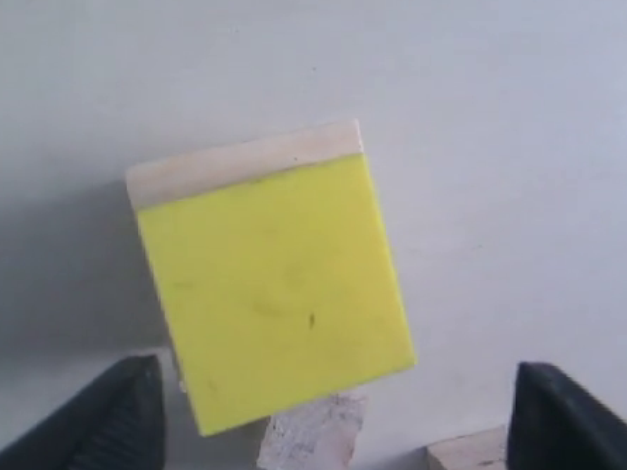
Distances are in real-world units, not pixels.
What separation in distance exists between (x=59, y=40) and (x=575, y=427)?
10.36 inches

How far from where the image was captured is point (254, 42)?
0.304 metres

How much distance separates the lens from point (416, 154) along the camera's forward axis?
322mm

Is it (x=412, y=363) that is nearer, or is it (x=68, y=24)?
(x=412, y=363)

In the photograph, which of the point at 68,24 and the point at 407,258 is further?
the point at 407,258

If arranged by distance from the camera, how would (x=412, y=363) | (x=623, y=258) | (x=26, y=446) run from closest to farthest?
(x=26, y=446) → (x=412, y=363) → (x=623, y=258)

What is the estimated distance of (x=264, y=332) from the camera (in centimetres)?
17.6

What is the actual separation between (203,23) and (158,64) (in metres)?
0.026

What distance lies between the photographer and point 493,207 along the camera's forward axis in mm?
331

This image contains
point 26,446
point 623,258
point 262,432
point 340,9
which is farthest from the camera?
point 623,258

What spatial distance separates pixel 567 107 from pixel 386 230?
0.353ft

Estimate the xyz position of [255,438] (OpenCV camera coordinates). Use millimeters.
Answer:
(-25, 87, 299)

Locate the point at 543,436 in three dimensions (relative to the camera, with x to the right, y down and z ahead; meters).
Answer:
(0.035, 0.031, 0.106)

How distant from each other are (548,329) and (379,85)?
0.147 meters

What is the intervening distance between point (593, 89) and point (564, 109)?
0.71 inches

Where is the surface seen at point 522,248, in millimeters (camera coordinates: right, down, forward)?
(102, 7, 336)

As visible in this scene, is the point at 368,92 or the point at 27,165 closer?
the point at 27,165

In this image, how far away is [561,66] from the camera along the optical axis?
331 mm

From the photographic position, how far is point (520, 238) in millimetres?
335

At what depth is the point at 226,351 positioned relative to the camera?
0.574 feet

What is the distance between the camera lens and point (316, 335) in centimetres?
17.9

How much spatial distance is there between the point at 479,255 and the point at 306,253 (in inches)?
6.93

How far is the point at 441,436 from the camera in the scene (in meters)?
0.337
